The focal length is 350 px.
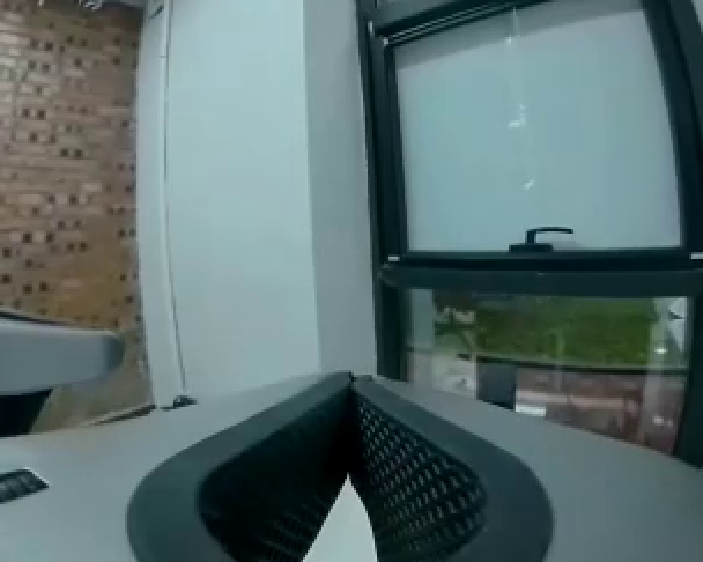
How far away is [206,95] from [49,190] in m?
1.21

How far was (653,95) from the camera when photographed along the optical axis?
71.7cm

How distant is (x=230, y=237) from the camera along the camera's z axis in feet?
4.59

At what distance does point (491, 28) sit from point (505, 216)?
2.098 feet

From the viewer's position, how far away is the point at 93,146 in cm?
180.0

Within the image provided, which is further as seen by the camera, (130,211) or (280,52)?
(130,211)

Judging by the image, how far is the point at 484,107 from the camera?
1009mm

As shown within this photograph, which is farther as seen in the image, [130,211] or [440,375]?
[130,211]

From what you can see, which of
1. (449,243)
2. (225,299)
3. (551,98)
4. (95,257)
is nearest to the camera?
(551,98)

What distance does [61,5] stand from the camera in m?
1.38

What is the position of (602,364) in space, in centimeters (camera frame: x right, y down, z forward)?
(77.9, 29.3, 98.7)

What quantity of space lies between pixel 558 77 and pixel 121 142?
244.0 centimetres

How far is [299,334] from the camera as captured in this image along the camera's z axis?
1.20 m

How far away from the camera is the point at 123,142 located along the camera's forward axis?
1.95m

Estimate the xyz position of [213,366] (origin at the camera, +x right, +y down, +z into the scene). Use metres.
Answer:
(-0.664, 0.433, 1.680)

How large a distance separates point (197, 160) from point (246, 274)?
0.62 m

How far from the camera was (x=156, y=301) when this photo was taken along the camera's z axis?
2065 millimetres

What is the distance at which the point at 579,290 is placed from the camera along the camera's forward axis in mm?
863

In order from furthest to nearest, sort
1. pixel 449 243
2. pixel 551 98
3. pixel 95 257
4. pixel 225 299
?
1. pixel 95 257
2. pixel 225 299
3. pixel 449 243
4. pixel 551 98

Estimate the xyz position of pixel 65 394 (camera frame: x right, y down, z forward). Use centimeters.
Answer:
(-176.9, 79.8, 188.0)

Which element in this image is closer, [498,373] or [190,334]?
[498,373]

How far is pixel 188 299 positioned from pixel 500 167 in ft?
5.15

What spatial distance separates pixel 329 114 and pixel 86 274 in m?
1.88
